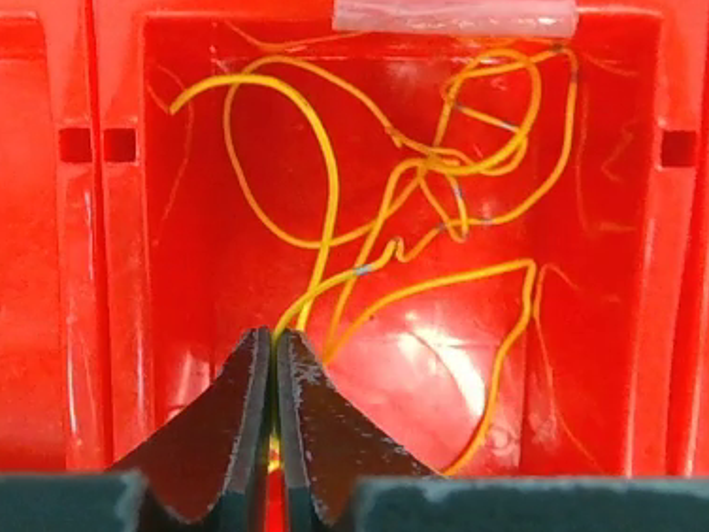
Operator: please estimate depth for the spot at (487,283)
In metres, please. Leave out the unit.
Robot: 0.227
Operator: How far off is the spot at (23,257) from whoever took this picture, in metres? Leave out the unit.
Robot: 0.224
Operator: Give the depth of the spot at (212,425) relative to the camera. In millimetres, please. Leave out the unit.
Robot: 93
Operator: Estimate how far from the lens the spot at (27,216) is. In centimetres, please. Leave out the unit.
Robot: 22.1
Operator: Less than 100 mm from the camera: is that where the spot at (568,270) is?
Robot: No.
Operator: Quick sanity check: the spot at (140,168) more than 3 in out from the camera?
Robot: Yes.
